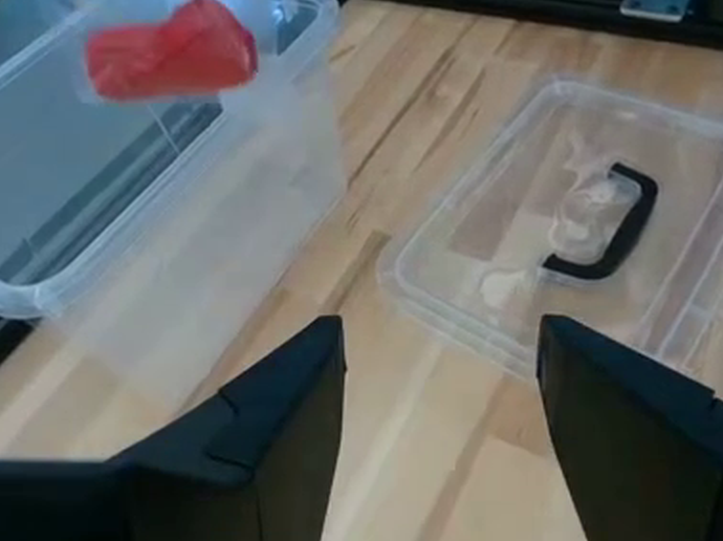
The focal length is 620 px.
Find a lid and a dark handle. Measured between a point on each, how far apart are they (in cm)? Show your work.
Lid: pixel (590, 226), depth ≈ 42.0 cm
Dark handle: pixel (603, 268), depth ≈ 39.3 cm
Gap in the image plane ≈ 2.7 cm
Depth gap = 42.0 − 39.3 = 2.7 cm
Total distance = √(gap in the image plane² + depth gap²) = √(2.7² + 2.7²) = 3.8 cm
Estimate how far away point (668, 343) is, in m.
0.357
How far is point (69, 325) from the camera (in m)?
0.289
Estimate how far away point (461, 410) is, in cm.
35.2
